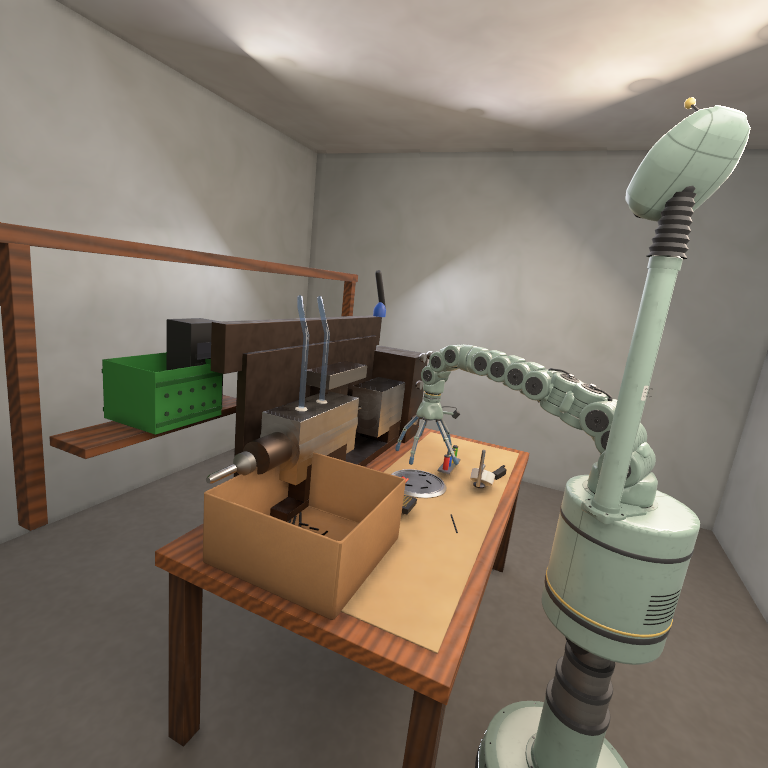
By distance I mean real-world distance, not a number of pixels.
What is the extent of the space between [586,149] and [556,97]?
93.7 centimetres

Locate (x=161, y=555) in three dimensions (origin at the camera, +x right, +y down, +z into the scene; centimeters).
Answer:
(-65.0, 50.1, 127.6)

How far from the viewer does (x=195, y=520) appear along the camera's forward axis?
272.7 cm

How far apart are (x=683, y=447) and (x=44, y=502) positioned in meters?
3.889

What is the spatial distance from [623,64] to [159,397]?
2.528 m

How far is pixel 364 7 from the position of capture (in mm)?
1880

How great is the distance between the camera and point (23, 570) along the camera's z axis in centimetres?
214.6

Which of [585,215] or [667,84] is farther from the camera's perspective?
[585,215]

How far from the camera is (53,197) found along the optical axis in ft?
7.342

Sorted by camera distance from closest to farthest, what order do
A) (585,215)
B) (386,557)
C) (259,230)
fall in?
(386,557) < (585,215) < (259,230)

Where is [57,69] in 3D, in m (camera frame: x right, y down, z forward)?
(-1.606, -1.547, 2.150)

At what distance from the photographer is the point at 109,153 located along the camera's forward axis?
8.029ft

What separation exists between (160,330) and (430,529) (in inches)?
93.01

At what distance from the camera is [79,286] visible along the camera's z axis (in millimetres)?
2435

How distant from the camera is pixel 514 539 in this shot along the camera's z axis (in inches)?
115.01

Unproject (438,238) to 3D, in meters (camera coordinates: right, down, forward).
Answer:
(0.479, -1.279, 3.842)

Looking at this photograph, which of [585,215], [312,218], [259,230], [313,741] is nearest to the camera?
[313,741]

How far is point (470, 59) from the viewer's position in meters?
2.199

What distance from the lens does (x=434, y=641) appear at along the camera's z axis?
106.3 centimetres

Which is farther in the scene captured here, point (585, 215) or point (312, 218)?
point (312, 218)

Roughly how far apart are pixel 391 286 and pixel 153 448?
2400 mm

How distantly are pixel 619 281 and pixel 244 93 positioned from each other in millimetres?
3006

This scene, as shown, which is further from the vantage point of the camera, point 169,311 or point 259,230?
point 259,230
